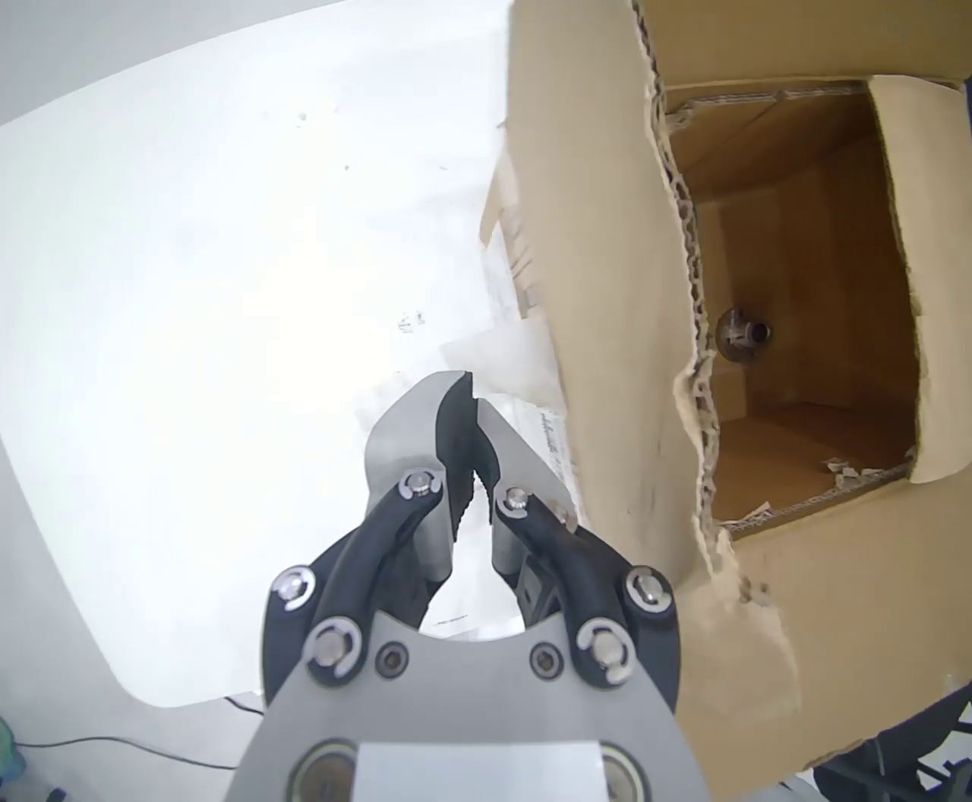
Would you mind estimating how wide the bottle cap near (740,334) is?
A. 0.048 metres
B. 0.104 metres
A. 0.048 metres
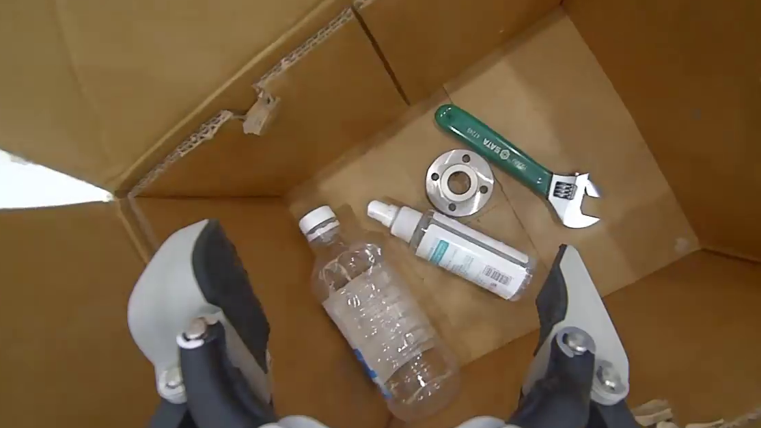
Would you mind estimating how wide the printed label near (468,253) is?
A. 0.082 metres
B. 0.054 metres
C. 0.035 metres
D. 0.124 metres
C. 0.035 metres
